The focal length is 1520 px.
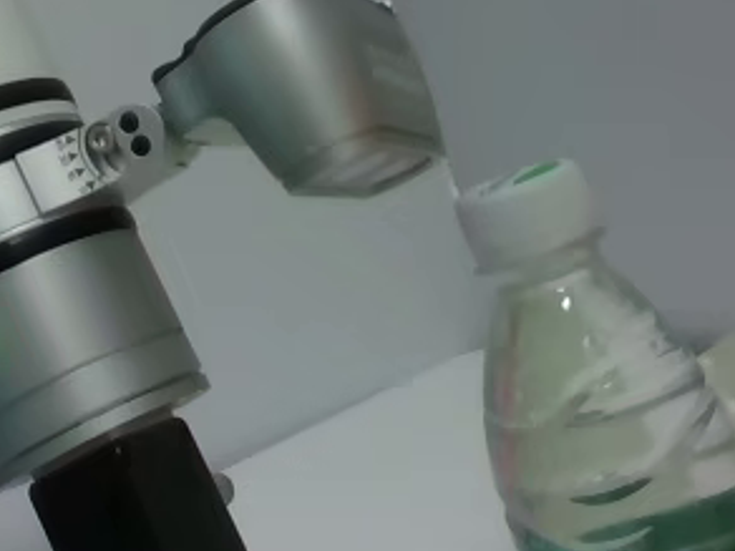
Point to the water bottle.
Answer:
(650, 539)

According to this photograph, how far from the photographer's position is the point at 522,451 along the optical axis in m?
0.38

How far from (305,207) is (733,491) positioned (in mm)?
604

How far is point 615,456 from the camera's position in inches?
14.52

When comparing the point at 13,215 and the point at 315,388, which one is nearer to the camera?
the point at 13,215

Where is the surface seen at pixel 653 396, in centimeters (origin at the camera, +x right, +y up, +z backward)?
(6.7, -2.8, -36.9)

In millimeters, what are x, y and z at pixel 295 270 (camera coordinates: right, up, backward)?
(-45, 3, -956)

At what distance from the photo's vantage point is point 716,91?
2.443ft

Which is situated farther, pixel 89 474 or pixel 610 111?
pixel 610 111

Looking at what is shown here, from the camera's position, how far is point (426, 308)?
996mm

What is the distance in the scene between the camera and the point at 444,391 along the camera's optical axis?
93.3 cm

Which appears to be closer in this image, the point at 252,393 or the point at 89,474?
the point at 89,474

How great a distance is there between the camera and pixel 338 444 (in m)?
0.90

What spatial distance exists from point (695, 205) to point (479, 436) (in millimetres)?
165

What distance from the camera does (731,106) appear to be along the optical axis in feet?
2.43

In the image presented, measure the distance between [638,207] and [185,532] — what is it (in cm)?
51.2

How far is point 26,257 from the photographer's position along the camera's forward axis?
13.92 inches

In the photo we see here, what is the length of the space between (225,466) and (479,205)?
0.60 m
